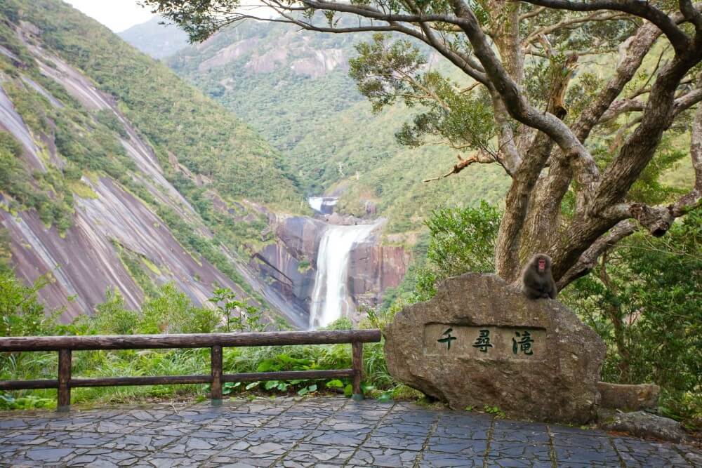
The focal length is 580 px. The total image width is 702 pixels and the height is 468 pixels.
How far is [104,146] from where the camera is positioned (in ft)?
98.4

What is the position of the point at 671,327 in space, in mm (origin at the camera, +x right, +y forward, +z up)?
(2941, 5301, -857)

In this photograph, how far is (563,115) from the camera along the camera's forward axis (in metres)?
5.70

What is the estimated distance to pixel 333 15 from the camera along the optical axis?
6.36 m

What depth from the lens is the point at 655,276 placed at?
5422mm

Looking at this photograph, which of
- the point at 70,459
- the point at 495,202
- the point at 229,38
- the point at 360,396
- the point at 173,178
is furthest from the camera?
the point at 229,38

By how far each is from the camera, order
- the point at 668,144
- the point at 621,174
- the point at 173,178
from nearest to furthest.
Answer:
the point at 621,174, the point at 668,144, the point at 173,178

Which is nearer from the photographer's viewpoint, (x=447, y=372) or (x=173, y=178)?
(x=447, y=372)

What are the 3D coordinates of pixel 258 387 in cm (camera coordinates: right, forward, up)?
(-97, 610, -162)

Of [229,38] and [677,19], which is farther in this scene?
[229,38]

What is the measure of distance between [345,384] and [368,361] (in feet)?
1.24

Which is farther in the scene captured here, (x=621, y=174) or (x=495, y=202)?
(x=495, y=202)

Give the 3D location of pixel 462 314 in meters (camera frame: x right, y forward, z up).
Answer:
(0.99, 5.16, -0.72)

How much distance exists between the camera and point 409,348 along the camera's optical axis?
17.5 ft

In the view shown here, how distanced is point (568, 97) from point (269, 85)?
208 feet

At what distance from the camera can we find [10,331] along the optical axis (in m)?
6.39

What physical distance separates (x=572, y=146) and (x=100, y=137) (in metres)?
29.7

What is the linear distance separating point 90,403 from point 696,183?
18.8 ft

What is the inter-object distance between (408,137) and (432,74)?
49.5 inches

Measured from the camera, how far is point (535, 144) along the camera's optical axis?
19.0 feet

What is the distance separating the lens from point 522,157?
6.64 metres

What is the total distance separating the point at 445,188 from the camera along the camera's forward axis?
3169 cm

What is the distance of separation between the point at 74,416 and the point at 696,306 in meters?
5.40
